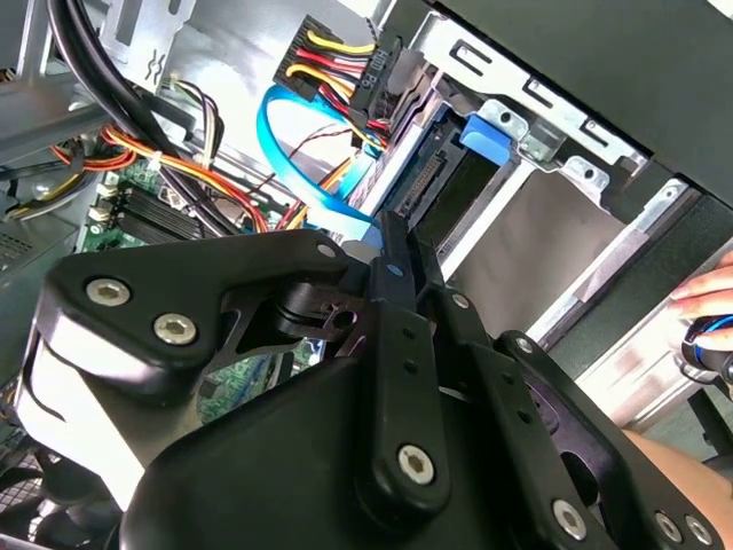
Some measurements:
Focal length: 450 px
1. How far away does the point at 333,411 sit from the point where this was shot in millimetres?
76
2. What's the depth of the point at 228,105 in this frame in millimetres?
299
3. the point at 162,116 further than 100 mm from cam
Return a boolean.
True
